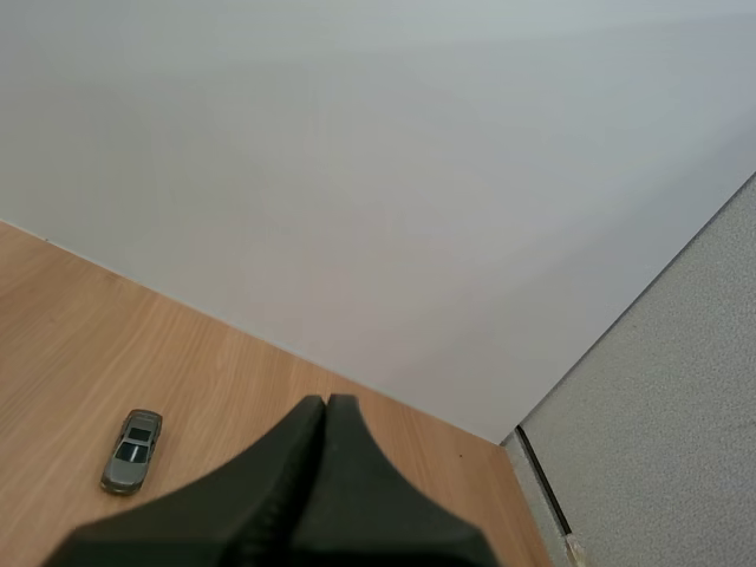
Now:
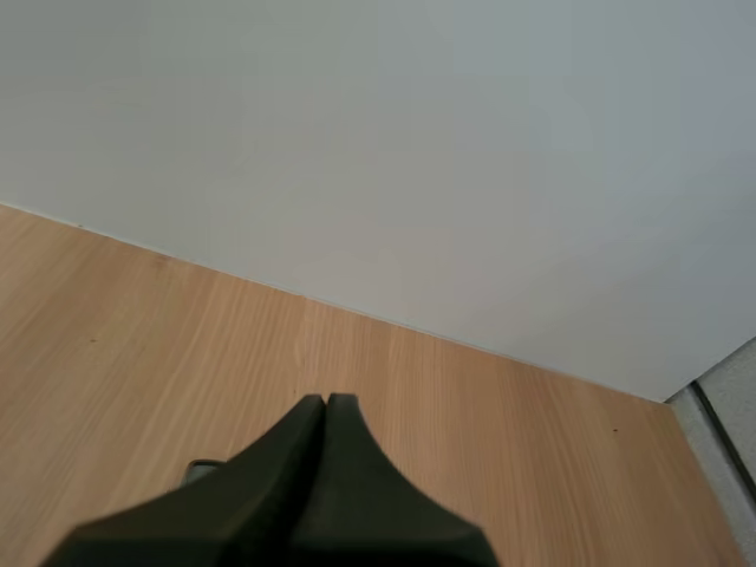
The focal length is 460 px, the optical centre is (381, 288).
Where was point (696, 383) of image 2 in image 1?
[520, 427]
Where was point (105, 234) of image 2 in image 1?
[67, 250]
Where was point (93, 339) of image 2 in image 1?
[53, 319]
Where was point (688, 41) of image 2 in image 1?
[491, 179]
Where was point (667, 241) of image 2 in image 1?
[491, 305]
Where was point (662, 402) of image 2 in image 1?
[498, 444]
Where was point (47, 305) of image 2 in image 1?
[15, 289]
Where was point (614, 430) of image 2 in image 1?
[460, 456]
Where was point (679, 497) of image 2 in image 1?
[505, 506]
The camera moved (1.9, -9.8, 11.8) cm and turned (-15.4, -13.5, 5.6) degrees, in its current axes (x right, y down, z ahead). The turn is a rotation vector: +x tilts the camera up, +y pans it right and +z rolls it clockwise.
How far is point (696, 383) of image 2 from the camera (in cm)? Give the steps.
Same point in image 1: (520, 427)
Lens distortion: small
With the camera's turn undone = (520, 427) rotated by (15.4, 13.5, -5.6) degrees = (649, 286)
Parallax in y = 286 - 383 = -97 px
Pixels from centre = 286 - 288 = -2 px
Depth = (focal length × move down - pixels from centre × move ahead) / parallax = (460 × (-9.8) - (-2) × 11.8) / (-97) = (-4508 - (-23.6)) / (-97) = -4484.4 / (-97) = 46.2 cm
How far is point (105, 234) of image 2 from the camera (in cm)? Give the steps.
Same point in image 1: (67, 250)
Lens distortion: small
With the camera's turn undone = (67, 250) rotated by (15.4, 13.5, -5.6) degrees = (188, 156)
Parallax in x = 188 - 105 = 83 px
Pixels from centre = 188 - 381 = -193 px
Depth = (focal length × move right - pixels from centre × move ahead) / parallax = (460 × 1.9 - (-193) × 11.8) / 83 = (874 - (-2277.4)) / 83 = 3151.4 / 83 = 38.0 cm
